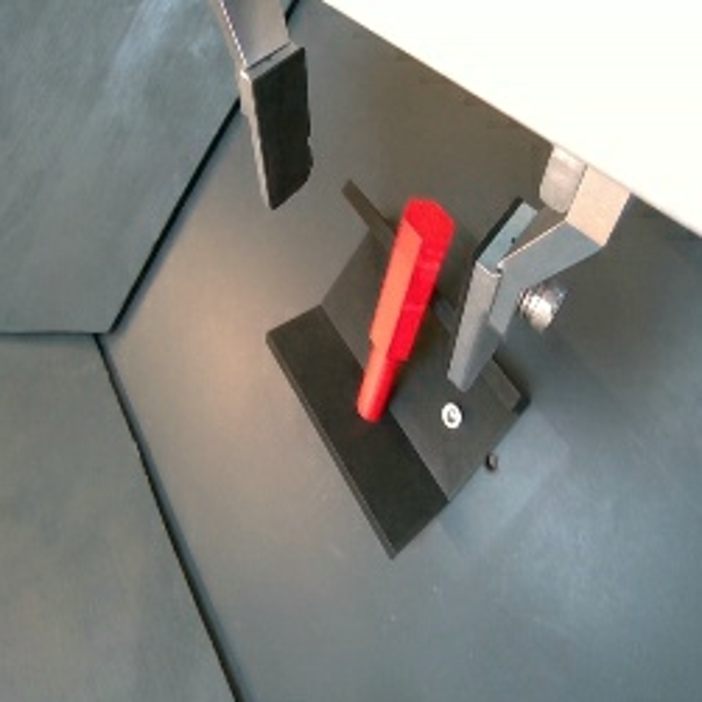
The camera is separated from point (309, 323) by 27.0 cm.
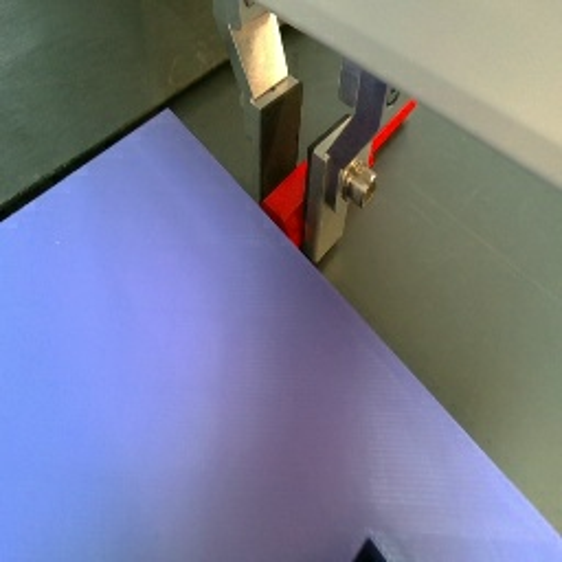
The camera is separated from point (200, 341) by 7.1 cm.
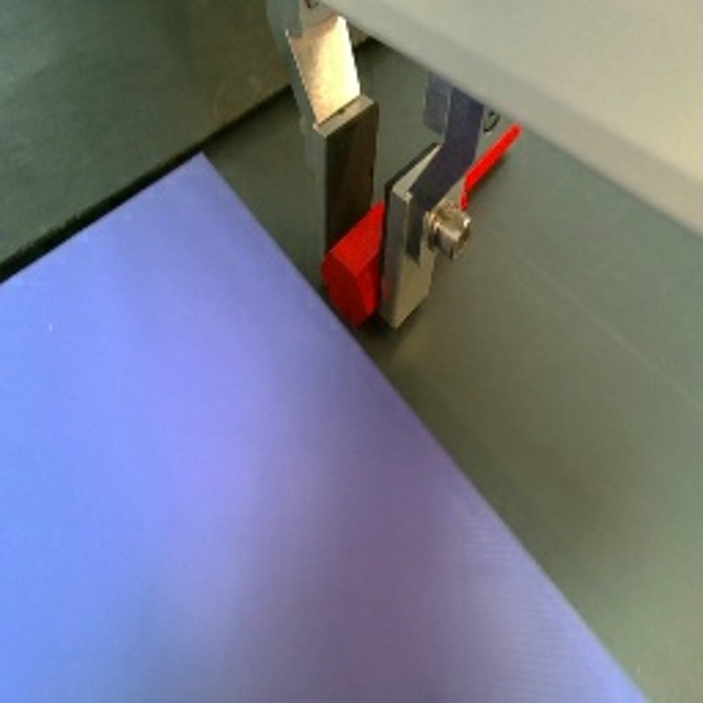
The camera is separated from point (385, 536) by 6.4 cm.
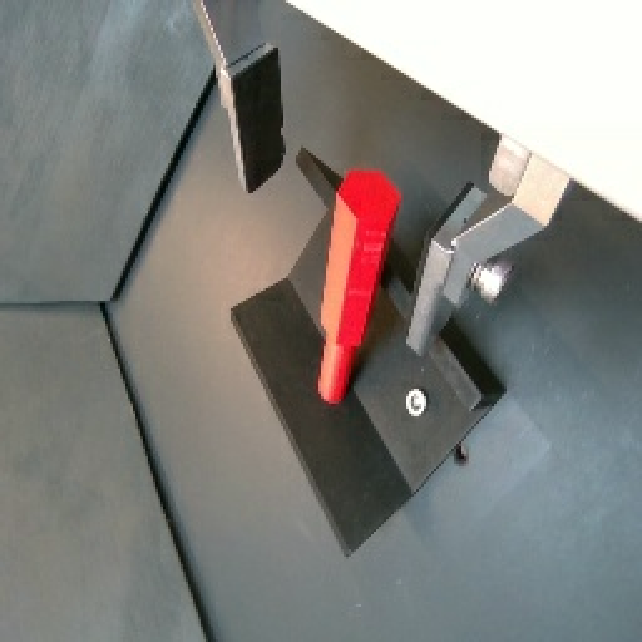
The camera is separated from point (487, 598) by 17.6 cm.
